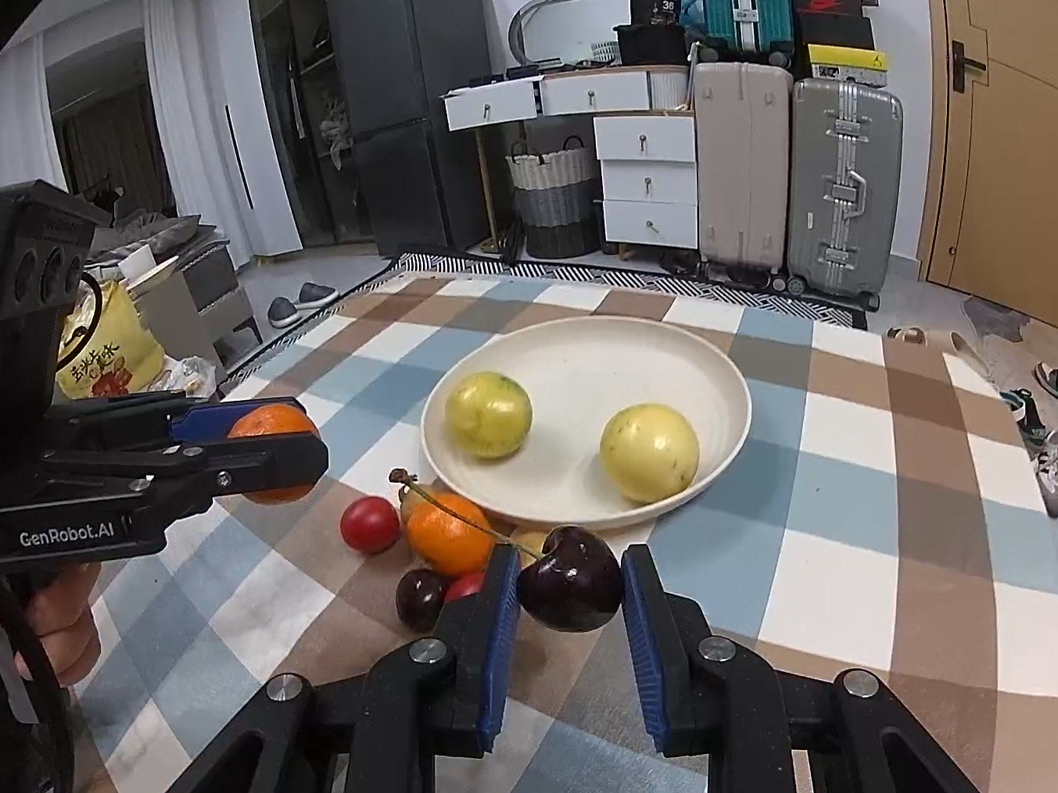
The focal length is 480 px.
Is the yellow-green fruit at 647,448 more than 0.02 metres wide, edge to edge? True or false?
true
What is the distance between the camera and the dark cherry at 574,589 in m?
0.112 metres
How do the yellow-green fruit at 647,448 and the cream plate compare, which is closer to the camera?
the yellow-green fruit
